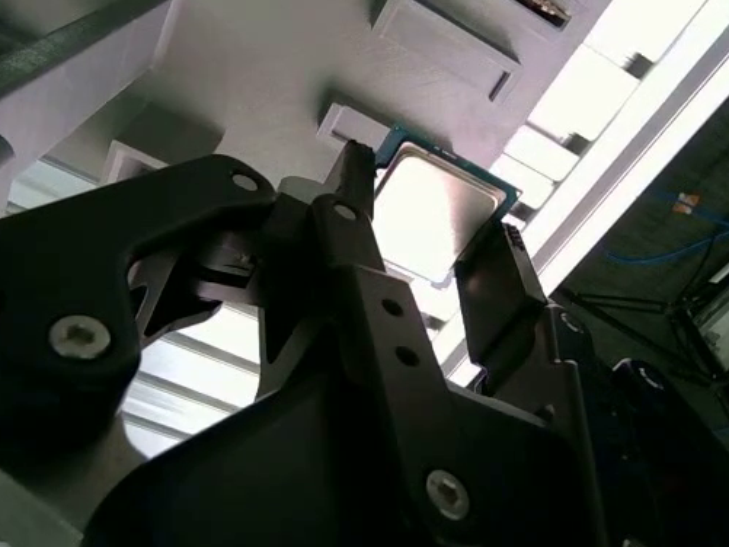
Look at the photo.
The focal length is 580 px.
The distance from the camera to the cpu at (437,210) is 0.148 m.
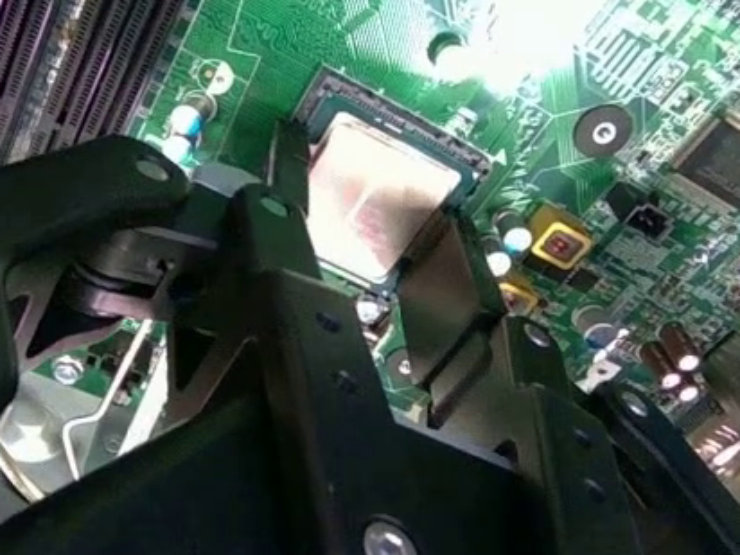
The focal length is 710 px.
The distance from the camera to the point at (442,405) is 0.132 m.
